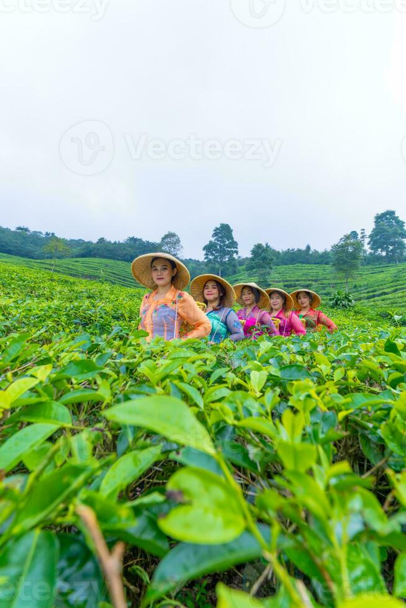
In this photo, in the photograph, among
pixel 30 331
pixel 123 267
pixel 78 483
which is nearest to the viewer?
pixel 78 483

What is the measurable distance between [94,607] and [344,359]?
3.21 feet

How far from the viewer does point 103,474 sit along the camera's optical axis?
0.41 meters

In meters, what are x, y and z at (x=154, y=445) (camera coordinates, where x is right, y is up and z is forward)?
(-0.07, -0.22, 0.48)

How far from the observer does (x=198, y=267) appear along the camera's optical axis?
46.1 metres

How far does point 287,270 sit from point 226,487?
35.8 metres

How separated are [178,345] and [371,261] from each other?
4507cm

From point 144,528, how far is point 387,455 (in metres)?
0.39

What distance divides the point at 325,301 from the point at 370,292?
4653mm

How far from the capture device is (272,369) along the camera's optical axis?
0.81 metres

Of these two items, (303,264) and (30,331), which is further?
(303,264)

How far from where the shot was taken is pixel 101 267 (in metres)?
27.3

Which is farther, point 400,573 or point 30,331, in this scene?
point 30,331

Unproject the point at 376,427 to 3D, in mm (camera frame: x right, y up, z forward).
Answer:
(304, -217, 542)

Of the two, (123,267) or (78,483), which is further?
(123,267)

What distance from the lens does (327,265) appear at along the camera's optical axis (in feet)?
123

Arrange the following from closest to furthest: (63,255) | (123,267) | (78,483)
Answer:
(78,483), (123,267), (63,255)

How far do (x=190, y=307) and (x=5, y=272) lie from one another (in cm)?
628

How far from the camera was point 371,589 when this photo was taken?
29 centimetres

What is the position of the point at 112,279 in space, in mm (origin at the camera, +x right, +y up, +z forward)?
(-7274, 1975, 24875)

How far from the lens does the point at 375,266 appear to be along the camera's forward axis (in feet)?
115

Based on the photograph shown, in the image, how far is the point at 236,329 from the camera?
316 cm

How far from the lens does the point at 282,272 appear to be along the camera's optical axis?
33375mm
